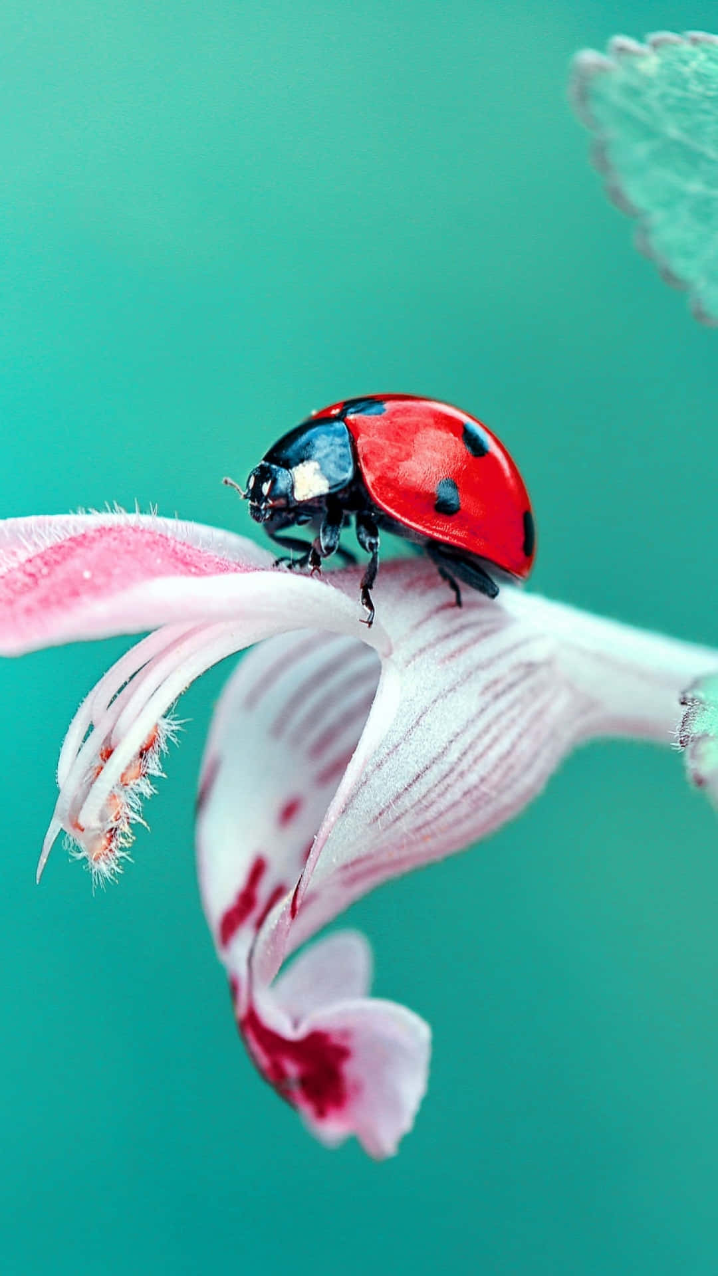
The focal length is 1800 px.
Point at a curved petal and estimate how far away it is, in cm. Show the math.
Position in the image: (262, 873)
Edges: (262, 647), (339, 1141)
Size in pixels = sqrt((339 - 262)^2 + (1141 - 647)^2) = 500 px
Actual size ≈ 1.2 cm
Distance = focal length * actual size / size in pixels = 1800 * 1.2 / 500 = 4.3 cm
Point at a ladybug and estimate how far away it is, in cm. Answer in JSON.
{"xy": [399, 489], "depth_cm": 3.7}
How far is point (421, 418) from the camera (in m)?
0.038
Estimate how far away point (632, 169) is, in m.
0.035
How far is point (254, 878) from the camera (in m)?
0.041
